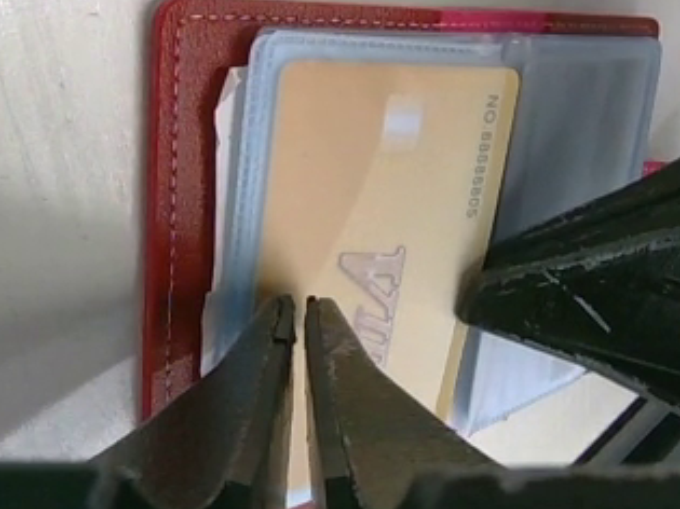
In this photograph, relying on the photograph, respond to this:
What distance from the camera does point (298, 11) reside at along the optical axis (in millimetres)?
140

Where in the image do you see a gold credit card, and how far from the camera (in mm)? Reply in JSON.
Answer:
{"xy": [374, 184], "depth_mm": 154}

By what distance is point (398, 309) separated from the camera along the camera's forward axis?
170 millimetres

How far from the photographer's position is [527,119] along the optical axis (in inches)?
7.18

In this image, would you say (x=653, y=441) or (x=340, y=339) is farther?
(x=653, y=441)

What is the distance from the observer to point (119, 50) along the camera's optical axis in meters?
0.122

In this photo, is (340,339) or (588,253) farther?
(588,253)

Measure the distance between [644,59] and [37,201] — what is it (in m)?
0.156

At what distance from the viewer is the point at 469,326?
0.179 meters

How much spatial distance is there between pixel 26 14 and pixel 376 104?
0.201 ft

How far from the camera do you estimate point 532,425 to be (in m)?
0.249

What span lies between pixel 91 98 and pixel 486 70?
0.079 metres

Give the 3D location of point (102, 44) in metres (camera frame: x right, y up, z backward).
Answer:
(-0.034, 0.030, -0.120)

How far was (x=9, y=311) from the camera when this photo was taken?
0.394 ft

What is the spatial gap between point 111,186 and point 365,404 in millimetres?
55

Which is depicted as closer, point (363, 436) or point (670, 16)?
point (363, 436)

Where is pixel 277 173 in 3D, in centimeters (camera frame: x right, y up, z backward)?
(-1.0, 1.3, -13.9)

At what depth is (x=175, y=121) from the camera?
5.01 inches
